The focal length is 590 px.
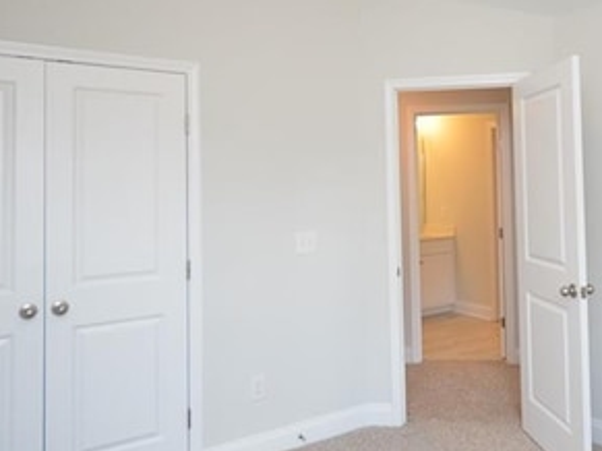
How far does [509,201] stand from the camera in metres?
4.29

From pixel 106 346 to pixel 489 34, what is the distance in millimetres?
2455

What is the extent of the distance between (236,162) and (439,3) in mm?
1431

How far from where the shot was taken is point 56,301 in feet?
9.26

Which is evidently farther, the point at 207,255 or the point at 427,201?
the point at 427,201

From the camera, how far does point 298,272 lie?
3.29 meters

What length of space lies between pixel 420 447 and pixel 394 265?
96 cm

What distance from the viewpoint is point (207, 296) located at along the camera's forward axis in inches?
121

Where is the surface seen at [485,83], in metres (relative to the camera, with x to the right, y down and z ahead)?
(1.04, -0.80, 3.16)

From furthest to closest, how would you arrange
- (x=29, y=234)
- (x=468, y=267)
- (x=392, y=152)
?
(x=468, y=267)
(x=392, y=152)
(x=29, y=234)

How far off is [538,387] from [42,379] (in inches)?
89.3

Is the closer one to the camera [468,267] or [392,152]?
[392,152]

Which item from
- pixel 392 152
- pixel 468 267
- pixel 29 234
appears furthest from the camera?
pixel 468 267

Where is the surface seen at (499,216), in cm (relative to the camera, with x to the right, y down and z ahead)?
(159, -7, 453)

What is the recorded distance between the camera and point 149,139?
2911 millimetres

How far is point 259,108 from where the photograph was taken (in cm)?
313

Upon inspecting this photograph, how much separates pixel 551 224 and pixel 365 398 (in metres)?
1.51

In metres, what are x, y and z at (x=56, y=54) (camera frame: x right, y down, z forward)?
(-0.99, -0.73, 2.73)

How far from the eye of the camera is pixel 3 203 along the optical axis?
8.88 ft

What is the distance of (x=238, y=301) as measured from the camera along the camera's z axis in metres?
3.15

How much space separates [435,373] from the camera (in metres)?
4.31

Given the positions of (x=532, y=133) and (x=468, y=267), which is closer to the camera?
(x=532, y=133)

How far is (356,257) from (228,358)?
0.86 m
